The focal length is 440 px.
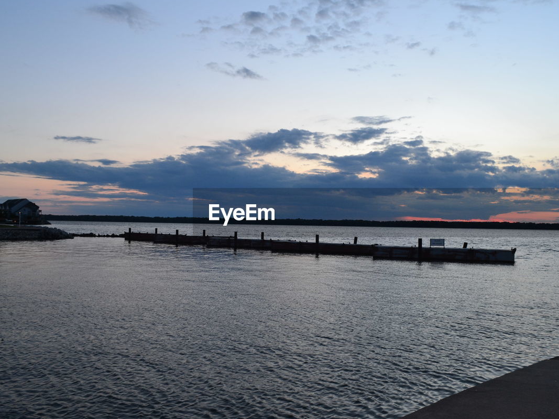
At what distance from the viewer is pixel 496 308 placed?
68.5 feet

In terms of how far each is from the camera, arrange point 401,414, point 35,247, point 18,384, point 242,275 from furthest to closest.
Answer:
point 35,247, point 242,275, point 18,384, point 401,414

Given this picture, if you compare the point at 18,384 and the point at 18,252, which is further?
the point at 18,252

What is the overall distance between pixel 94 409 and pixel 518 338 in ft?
44.2

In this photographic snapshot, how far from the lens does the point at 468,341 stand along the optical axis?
1438 cm

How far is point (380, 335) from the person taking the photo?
15118mm

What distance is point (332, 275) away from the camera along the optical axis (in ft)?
113

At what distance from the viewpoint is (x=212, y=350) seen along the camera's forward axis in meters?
13.2

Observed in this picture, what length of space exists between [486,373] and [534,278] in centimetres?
2867

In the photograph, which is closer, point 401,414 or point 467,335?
point 401,414

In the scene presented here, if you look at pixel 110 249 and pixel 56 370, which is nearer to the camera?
pixel 56 370

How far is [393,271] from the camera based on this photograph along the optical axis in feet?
126

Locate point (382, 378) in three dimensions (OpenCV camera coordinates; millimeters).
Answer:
(2582, 4264, 10828)

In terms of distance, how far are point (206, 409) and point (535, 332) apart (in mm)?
12962

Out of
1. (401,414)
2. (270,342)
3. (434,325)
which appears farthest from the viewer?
(434,325)

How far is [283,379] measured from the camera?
10791mm

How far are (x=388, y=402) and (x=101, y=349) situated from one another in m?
8.58

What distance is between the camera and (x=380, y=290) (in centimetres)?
2617

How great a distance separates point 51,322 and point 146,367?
23.2 ft

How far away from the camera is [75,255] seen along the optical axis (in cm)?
5100

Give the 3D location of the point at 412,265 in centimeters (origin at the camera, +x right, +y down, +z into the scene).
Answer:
(1403, 591, 4540)

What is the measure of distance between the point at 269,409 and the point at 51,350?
7.58 meters

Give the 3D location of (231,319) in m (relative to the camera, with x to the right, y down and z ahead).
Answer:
(-1.93, 4.44, 17.62)
